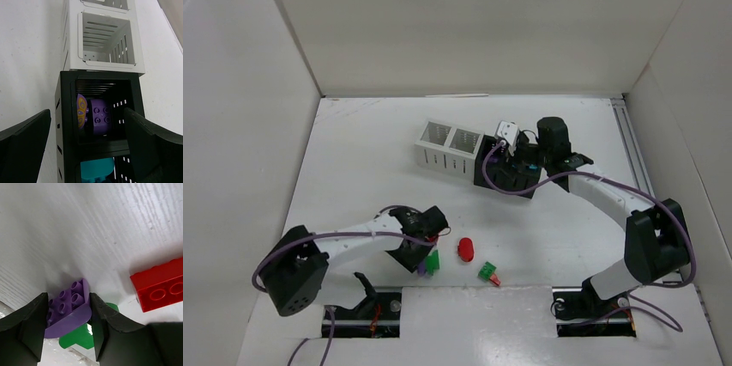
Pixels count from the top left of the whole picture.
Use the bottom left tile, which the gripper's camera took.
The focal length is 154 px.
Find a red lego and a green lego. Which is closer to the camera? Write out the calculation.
Red lego: at (167, 286), depth ≈ 12.6 cm
Green lego: at (78, 338), depth ≈ 15.2 cm
Compare the depths: 12.6 < 15.2
Answer: red lego
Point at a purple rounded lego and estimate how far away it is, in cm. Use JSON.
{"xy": [69, 309], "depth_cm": 13.0}
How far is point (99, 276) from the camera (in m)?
0.143
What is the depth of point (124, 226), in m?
0.115
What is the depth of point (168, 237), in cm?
12.0
